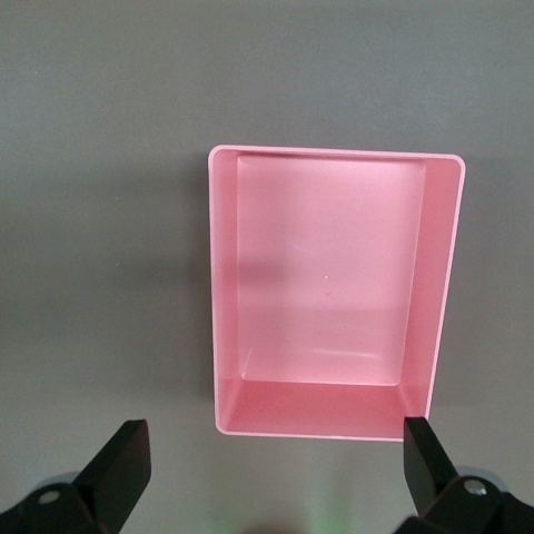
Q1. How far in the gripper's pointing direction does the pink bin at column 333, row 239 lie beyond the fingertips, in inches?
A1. 14.5 in

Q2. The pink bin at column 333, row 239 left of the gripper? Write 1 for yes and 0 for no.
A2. 0

